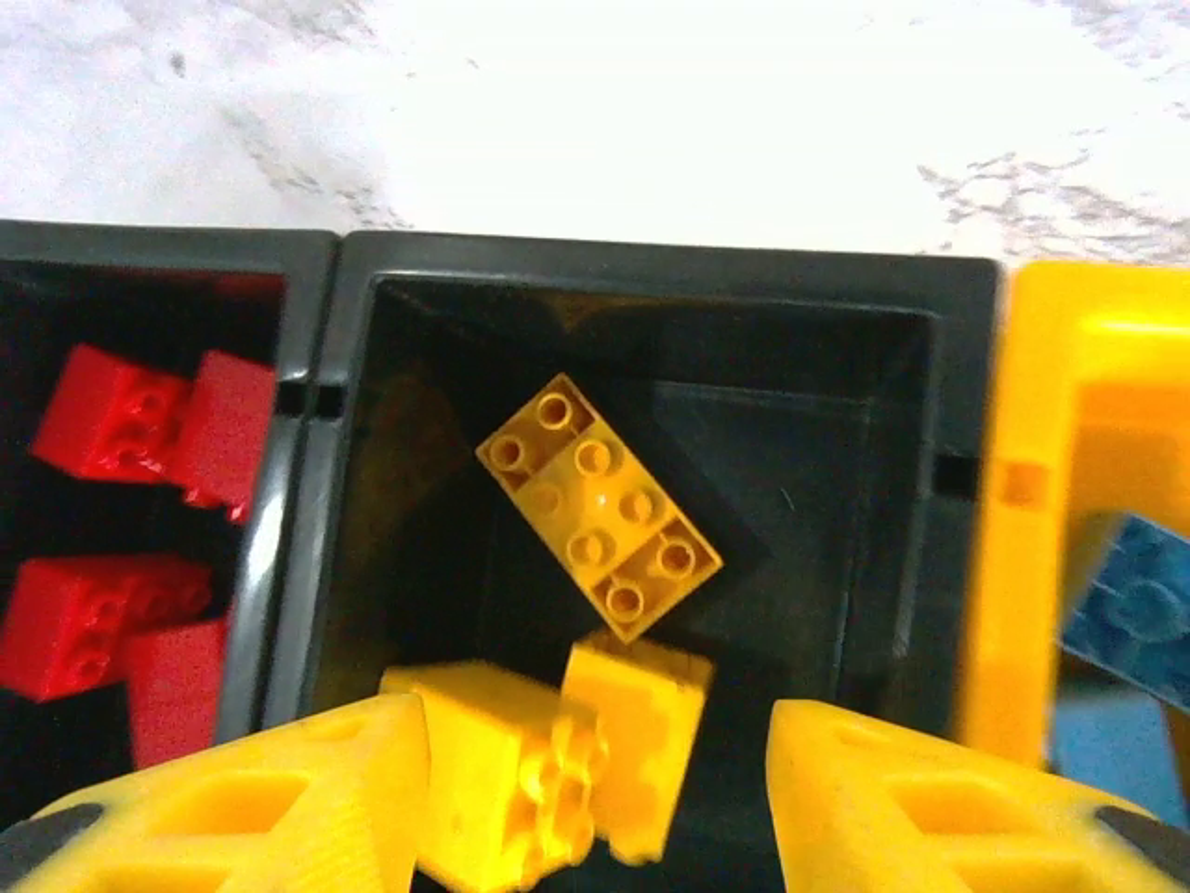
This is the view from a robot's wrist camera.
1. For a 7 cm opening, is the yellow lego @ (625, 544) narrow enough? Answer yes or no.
Yes
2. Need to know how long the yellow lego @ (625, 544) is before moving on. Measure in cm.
6.2
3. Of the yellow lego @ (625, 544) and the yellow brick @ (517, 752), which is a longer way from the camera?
yellow lego
